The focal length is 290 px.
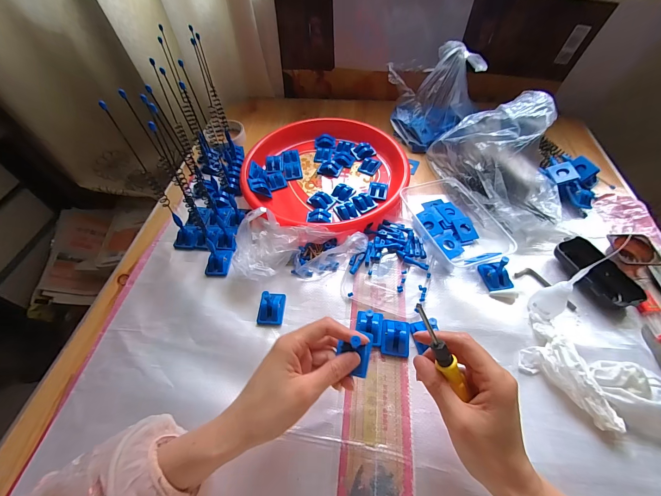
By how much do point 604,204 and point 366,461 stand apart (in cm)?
55.8

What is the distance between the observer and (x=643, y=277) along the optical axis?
41.6 centimetres

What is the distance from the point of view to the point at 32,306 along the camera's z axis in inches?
36.76

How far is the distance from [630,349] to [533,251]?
0.532ft

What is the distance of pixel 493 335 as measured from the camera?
1.229 feet

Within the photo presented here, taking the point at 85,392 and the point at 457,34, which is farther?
the point at 457,34

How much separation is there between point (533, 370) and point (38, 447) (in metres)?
0.568

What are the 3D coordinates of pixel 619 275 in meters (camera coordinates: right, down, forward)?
(0.393, 0.038, 0.399)

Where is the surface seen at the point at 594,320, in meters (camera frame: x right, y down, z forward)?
(0.345, 0.095, 0.383)

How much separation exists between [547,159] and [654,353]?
1.116 ft

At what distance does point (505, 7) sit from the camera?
60.3 cm

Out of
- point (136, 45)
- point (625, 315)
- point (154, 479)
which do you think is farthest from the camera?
point (136, 45)

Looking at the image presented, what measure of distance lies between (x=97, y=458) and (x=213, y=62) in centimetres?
77.1

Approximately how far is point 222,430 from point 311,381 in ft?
0.260

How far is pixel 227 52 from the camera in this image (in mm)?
704

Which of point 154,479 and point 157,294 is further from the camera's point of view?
point 157,294

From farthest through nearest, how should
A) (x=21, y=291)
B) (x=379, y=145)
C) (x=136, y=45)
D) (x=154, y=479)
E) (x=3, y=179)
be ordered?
(x=21, y=291) → (x=3, y=179) → (x=136, y=45) → (x=379, y=145) → (x=154, y=479)

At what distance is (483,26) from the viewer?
61.7 centimetres

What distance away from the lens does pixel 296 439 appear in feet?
1.025

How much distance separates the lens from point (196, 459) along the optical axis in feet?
0.754

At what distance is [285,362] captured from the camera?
10.21 inches

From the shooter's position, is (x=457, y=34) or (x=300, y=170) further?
(x=457, y=34)

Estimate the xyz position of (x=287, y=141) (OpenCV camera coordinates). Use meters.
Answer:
(-0.090, -0.223, 0.615)
